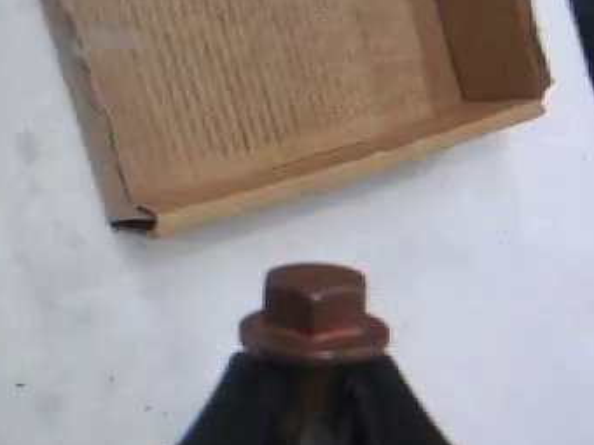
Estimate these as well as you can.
Which one is farther, camera-wise: the rusty bolt seen at [311, 318] or the box seen at [130, 203]?
(A) the rusty bolt
(B) the box
-> B
Does the gap between the lens and the surface at [537, 304] exceed 80 centimetres?
(A) Yes
(B) No
-> B
Let me know the depth of the surface at [453, 89].
(A) 4.8 centimetres
(B) 9.0 centimetres
(C) 17.1 centimetres
(D) 32.3 centimetres
-> D
